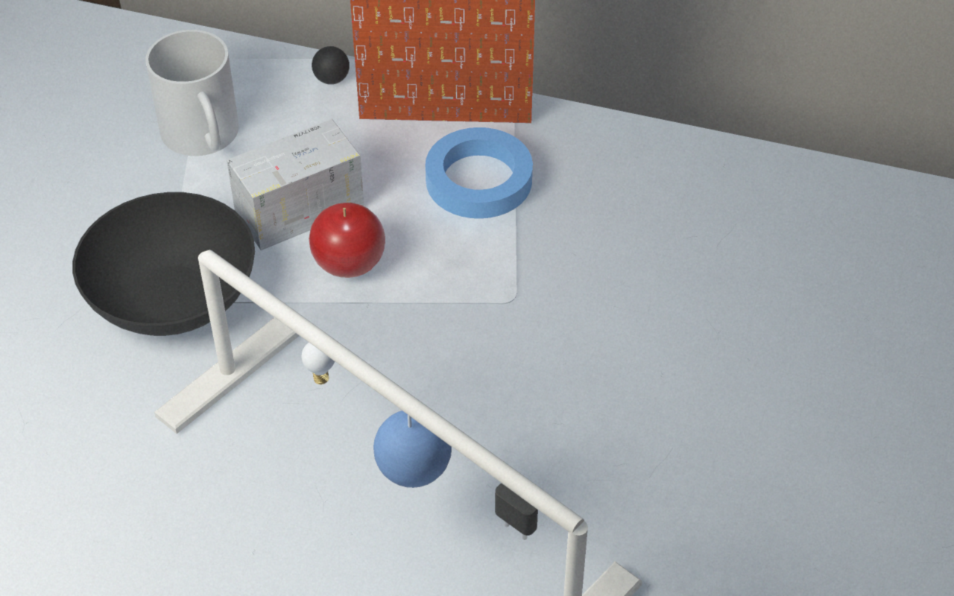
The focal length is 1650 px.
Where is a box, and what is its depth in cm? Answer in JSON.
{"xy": [294, 182], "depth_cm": 165.7}
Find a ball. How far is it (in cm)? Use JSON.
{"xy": [330, 65], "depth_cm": 183.6}
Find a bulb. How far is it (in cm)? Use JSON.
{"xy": [317, 363], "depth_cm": 141.1}
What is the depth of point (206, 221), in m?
1.680
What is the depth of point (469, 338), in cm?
162.4
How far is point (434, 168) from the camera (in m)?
1.744
